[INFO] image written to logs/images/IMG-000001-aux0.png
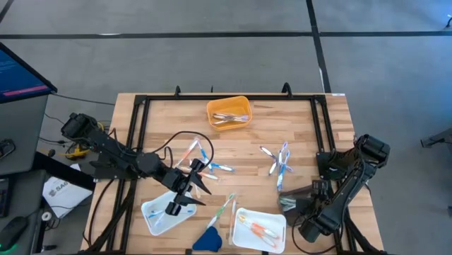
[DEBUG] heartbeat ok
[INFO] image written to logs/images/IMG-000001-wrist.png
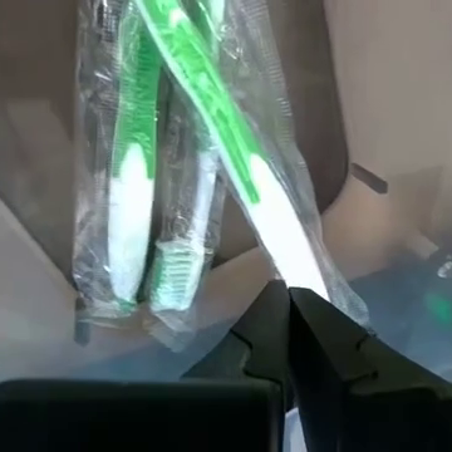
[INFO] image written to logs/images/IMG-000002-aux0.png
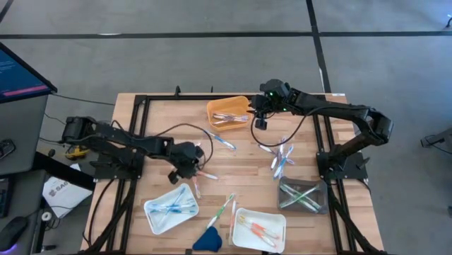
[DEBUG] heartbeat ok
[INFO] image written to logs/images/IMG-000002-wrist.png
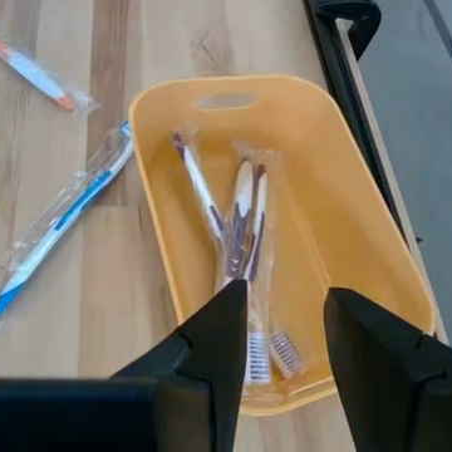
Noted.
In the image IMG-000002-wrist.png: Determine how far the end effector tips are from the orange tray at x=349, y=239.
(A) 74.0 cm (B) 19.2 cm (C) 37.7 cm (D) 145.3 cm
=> (B)
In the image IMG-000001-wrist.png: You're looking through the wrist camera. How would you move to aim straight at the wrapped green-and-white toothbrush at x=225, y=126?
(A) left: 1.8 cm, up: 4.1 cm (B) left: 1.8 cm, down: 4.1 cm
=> (A)
